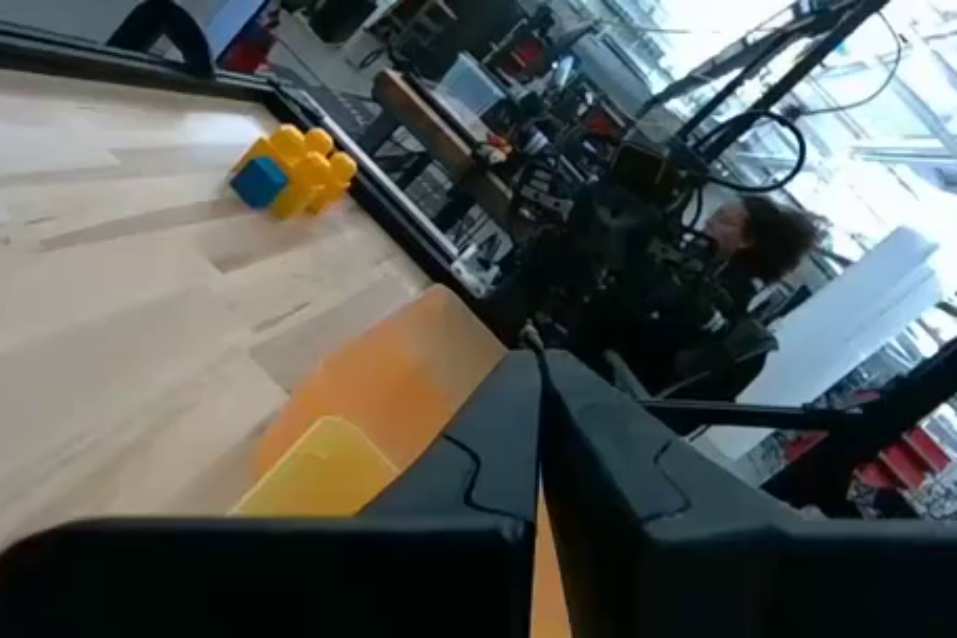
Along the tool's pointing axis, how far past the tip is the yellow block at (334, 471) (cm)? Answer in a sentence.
The forward offset of the yellow block at (334, 471) from the gripper's fingertips along the gripper's axis is 15.5cm.
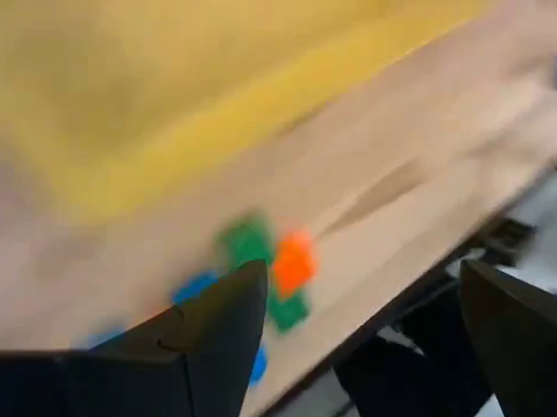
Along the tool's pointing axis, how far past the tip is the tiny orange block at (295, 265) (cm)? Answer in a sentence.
The forward offset of the tiny orange block at (295, 265) from the gripper's fingertips along the gripper's axis is 15.4cm.
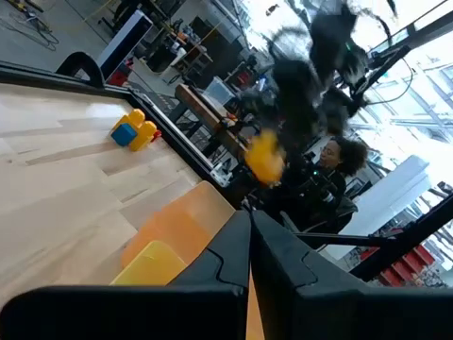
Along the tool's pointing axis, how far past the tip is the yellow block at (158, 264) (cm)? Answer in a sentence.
The forward offset of the yellow block at (158, 264) from the gripper's fingertips along the gripper's axis is 15.4cm.
